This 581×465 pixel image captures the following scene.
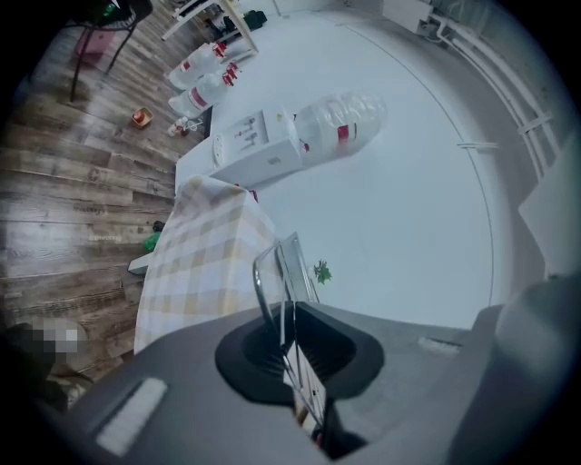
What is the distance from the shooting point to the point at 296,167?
0.776 metres

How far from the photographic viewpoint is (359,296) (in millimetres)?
693

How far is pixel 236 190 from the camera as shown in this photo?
0.245m

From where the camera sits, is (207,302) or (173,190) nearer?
(207,302)

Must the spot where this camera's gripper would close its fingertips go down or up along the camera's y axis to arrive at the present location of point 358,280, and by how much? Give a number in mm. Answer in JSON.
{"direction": "down", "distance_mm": 206}

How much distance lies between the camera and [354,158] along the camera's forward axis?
721mm

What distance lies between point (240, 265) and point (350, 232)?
2.230ft

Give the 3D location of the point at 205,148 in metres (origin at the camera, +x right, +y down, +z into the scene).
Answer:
(-0.508, -0.509, 0.657)

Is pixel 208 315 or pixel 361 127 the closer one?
pixel 208 315

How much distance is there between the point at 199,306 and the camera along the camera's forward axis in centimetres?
14.3

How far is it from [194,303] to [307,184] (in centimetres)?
79.0

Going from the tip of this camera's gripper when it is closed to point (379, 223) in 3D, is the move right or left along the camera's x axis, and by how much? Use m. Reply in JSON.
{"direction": "right", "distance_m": 0.484}

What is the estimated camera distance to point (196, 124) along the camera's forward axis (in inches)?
31.80

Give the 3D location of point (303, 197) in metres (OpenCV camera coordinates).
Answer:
(0.074, -0.219, 0.801)

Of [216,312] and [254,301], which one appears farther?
[254,301]

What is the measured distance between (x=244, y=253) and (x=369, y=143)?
956mm

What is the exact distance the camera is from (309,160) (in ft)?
2.555

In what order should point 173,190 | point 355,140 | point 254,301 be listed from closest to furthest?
point 254,301
point 355,140
point 173,190

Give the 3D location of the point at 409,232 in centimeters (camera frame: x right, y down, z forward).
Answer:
(66.9, -1.1, 63.2)

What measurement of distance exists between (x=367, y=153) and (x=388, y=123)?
12.73 inches

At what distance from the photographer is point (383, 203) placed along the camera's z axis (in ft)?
2.222

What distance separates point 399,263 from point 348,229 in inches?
14.24

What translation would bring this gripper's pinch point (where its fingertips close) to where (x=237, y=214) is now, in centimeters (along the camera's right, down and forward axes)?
(-9.6, -8.5, 10.3)

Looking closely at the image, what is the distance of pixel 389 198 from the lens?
2.189 ft

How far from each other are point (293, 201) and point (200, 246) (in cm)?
66.9

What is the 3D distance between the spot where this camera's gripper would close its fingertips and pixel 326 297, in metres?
0.735

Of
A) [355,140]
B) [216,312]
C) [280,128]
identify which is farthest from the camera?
[355,140]
